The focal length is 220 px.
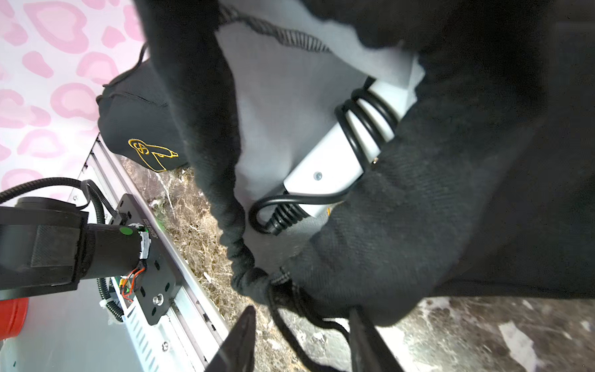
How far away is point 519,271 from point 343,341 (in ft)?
0.412

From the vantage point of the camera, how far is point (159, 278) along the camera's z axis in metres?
0.287

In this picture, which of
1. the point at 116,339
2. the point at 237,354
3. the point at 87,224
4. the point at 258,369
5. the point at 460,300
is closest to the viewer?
the point at 237,354

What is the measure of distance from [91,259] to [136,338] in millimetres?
120

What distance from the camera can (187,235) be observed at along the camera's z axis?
11.52 inches

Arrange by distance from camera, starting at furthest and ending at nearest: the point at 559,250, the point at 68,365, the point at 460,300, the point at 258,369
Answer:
the point at 68,365, the point at 258,369, the point at 460,300, the point at 559,250

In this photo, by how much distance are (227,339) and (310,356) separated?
0.147m

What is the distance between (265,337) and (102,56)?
0.554 meters

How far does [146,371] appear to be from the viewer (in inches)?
10.89

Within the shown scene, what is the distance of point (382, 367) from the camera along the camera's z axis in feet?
0.199

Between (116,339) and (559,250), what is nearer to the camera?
(559,250)

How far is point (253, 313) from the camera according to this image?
0.089 metres

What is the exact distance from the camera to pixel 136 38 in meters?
0.463

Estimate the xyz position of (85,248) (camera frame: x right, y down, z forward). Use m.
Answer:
(-0.235, 0.065, 0.251)

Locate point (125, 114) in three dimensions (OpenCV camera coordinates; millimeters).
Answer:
(-191, -74, 252)

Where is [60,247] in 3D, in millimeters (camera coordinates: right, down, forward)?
(-239, 58, 228)

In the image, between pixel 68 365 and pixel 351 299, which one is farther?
pixel 68 365

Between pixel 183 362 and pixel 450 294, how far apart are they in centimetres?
27.9

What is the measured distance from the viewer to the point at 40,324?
1.456 ft

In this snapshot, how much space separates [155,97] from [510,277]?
1.054ft

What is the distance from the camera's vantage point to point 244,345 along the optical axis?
0.072 metres

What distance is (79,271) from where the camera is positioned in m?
0.246

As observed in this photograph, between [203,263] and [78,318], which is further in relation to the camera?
[78,318]
